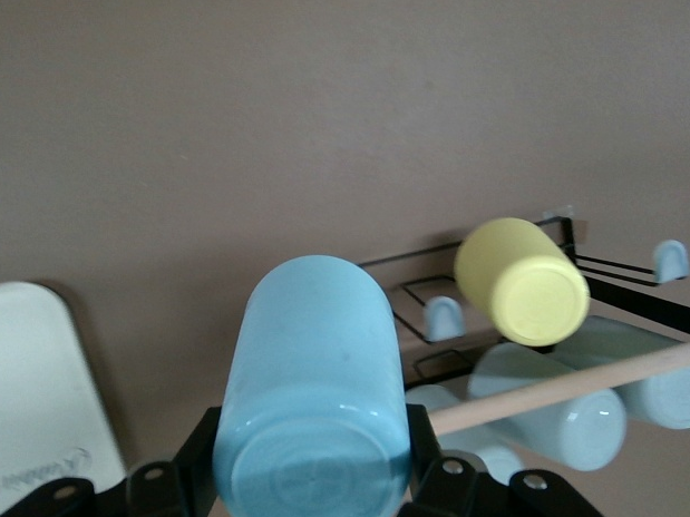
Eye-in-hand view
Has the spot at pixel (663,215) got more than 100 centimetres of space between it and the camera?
no
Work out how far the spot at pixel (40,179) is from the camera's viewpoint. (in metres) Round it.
0.35 metres
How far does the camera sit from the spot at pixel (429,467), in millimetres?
113 millimetres
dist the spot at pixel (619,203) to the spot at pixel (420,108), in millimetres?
224 millimetres
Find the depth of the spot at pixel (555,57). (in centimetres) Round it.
39 centimetres
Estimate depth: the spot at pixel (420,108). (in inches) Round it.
15 inches
